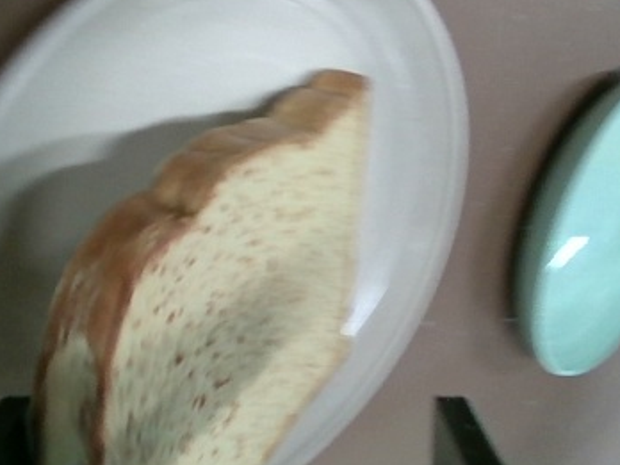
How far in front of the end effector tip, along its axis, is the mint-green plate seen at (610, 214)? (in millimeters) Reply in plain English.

The axial distance from the jaws to the mint-green plate is 293 millimetres.

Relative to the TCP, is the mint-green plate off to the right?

yes

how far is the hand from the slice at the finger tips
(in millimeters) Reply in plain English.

The Euclidean distance from the gripper fingertips to the slice is 22 millimetres.

